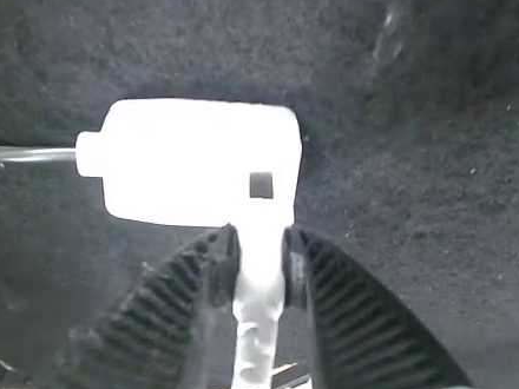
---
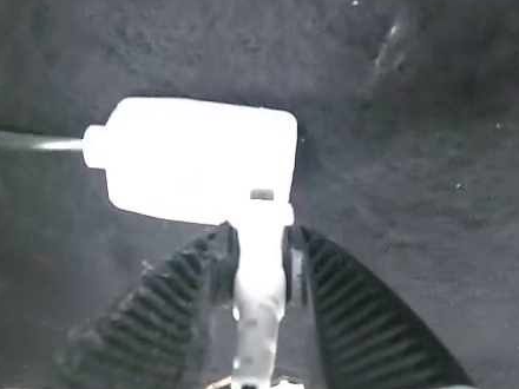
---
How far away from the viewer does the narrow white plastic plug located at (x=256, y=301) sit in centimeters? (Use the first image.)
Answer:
12.6
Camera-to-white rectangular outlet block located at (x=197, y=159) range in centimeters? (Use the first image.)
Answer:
13.7
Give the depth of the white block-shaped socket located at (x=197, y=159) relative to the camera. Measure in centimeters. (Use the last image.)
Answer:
13.8
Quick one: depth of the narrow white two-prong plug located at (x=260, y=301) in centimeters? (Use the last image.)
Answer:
12.4
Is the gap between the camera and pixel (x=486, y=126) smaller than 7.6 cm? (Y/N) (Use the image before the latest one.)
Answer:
N
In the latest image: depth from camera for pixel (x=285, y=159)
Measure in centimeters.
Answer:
13.6
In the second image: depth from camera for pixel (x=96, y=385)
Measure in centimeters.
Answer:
8.5
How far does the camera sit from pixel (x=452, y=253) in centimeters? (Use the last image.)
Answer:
17.5
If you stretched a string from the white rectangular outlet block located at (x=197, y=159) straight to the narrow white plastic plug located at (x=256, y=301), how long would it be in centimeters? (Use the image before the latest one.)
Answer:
3.9
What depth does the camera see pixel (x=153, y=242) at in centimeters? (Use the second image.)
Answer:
18.3
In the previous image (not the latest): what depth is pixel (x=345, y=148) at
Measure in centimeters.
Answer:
14.5
